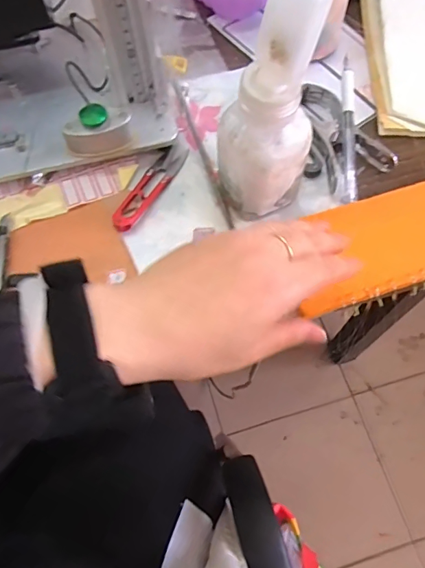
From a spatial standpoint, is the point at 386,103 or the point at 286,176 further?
the point at 386,103

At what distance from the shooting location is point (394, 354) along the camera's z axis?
100.2 centimetres

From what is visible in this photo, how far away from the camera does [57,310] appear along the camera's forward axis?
221 mm

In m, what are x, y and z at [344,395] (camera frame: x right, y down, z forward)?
(0.297, 0.250, 0.978)

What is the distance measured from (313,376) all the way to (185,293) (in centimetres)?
82.7

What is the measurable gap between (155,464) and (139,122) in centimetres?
33.5

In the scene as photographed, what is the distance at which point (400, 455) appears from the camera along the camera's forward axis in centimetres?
92.1

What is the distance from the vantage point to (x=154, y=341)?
227mm

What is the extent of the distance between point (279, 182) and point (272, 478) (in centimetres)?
76.9

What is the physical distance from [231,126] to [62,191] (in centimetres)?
17.2

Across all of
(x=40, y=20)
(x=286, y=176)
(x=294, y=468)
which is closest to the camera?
(x=286, y=176)

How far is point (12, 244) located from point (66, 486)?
222 millimetres

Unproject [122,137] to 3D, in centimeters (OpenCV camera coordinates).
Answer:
(-7.9, -12.9, 39.2)

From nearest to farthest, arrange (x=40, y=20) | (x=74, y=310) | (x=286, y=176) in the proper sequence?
(x=74, y=310), (x=286, y=176), (x=40, y=20)

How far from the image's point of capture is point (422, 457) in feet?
2.992

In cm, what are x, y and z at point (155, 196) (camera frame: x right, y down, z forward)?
(-5.0, -7.7, 39.5)

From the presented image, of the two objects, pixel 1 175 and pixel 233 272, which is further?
pixel 1 175

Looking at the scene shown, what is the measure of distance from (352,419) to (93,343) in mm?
873

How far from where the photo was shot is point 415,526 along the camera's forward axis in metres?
0.868

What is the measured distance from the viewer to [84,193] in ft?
1.301

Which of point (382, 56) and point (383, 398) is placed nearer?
point (382, 56)

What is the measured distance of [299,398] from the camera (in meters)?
0.980

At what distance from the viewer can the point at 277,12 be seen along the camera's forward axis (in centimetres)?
25.0
